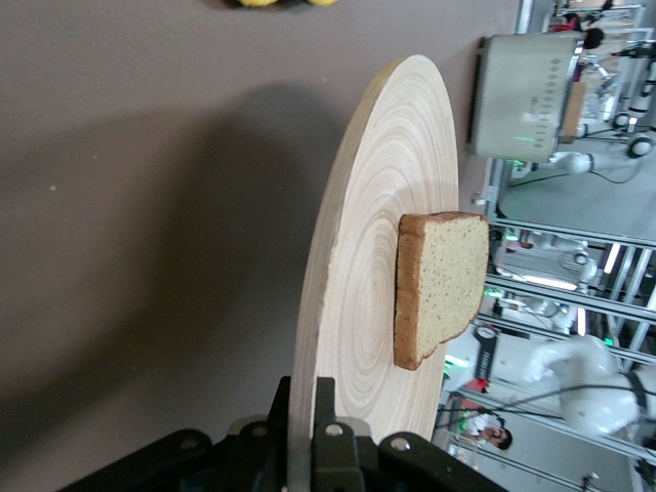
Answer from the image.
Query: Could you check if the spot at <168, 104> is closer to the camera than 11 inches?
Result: yep
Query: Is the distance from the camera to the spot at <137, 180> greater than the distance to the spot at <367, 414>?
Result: nope
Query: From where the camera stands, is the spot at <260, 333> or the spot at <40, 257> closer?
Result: spot at <40, 257>
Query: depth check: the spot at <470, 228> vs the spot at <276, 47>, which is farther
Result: spot at <470, 228>
